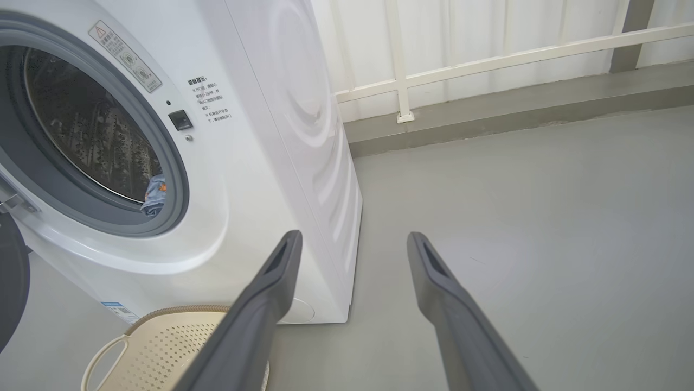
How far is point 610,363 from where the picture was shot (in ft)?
1.17

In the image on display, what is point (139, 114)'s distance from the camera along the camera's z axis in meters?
0.30

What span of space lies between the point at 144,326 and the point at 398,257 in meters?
0.53

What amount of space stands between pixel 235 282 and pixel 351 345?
0.772 ft

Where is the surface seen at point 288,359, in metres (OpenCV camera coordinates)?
(-0.113, 0.309, 0.493)

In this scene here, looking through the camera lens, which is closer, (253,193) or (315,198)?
(253,193)

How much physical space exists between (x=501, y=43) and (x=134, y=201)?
3.721ft

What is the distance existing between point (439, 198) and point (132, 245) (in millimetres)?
701

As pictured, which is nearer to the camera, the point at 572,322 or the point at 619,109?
the point at 572,322

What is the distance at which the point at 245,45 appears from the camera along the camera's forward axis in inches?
11.18

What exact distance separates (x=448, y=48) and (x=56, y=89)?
3.416 feet

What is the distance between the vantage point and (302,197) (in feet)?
1.25

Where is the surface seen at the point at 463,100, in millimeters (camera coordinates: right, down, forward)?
(453, -368, 1047)

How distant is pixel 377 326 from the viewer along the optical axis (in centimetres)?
49.9

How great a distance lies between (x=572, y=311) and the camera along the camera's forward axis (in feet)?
1.39

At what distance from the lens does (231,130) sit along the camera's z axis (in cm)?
28.7

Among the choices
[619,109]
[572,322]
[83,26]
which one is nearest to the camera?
[83,26]

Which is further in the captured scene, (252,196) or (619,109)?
(619,109)

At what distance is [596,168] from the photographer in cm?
66.2

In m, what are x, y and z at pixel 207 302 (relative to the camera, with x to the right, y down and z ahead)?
(-0.271, 0.209, 0.507)

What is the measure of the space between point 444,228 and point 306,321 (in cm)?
38.0

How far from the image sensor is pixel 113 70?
0.925 ft

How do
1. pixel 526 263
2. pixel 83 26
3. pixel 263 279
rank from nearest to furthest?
pixel 263 279 → pixel 83 26 → pixel 526 263
